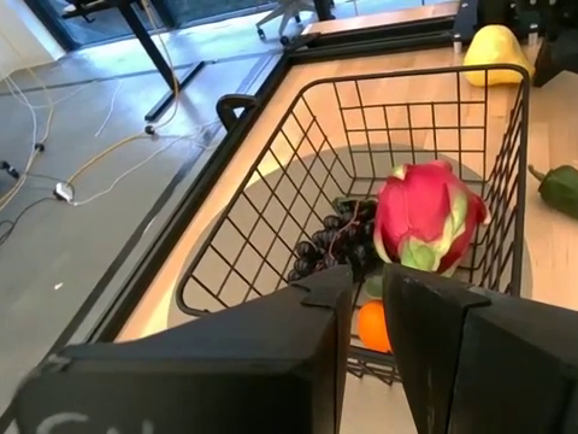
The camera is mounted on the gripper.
Q: Looking from the camera, how much further away is the spot at (205, 51) than the spot at (413, 370)?
A: ~330 centimeters
Q: In the actual world, the spot at (543, 95) is how far from the spot at (542, 82)?
A: ~3 centimeters
Q: dist the spot at (195, 241) to the spot at (420, 392)?
A: ~49 centimeters
Q: Find the depth of the spot at (542, 82).
A: ~48 centimeters
Q: What is the true 3D distance from the spot at (187, 159) to the spot at (413, 370)?
A: ~227 centimeters
Q: Okay, the spot at (543, 95) versus the spot at (420, 392): which one's closer to the camera?
A: The spot at (420, 392)
Q: I want to know how far the spot at (195, 241) is from the camera.
A: ~54 centimeters
Q: How much distance separates the camera from the spot at (187, 159)?
A: ~225 centimeters
